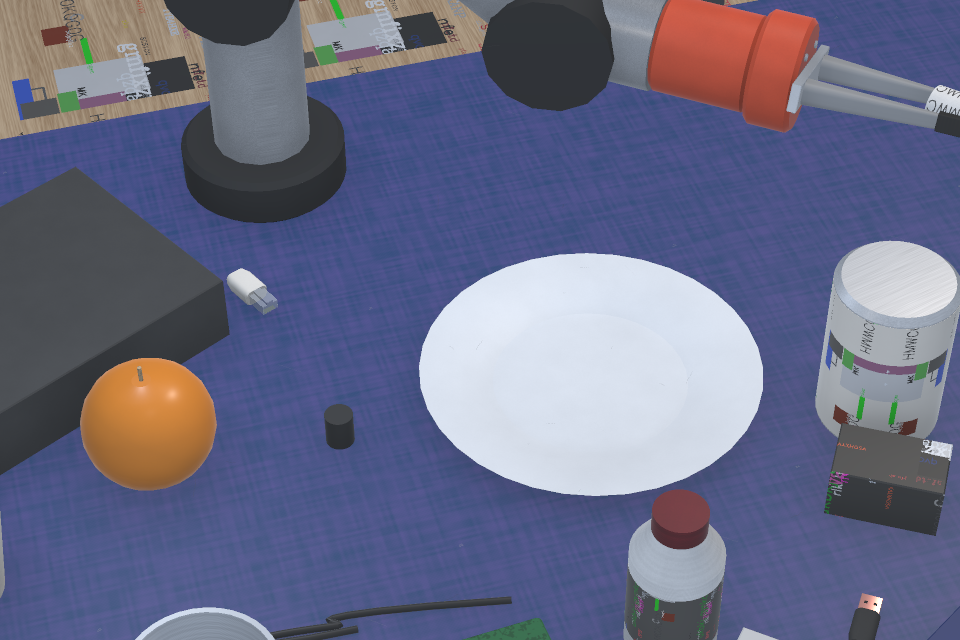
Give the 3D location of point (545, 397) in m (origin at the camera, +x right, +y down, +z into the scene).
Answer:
(0.040, 0.048, 1.268)

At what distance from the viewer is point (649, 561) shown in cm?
107.5

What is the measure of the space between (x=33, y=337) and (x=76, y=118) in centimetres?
180.3

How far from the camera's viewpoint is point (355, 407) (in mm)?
1269

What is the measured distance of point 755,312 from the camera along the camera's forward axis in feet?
4.358

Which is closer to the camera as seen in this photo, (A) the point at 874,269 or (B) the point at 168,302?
(A) the point at 874,269

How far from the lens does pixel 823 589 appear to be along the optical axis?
1.163 metres

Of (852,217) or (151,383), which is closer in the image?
(151,383)

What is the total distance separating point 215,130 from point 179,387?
0.263m

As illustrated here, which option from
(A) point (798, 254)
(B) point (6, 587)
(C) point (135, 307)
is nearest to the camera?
(B) point (6, 587)

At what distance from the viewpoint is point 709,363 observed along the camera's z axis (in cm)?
128.1

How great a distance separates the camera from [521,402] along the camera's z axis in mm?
1266

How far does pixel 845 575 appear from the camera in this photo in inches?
46.05

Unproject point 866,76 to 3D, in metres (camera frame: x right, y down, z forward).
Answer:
(0.247, -0.156, 1.321)

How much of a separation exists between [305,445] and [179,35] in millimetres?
1996

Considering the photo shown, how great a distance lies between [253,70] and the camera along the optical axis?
1.333 m

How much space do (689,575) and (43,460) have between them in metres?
0.410
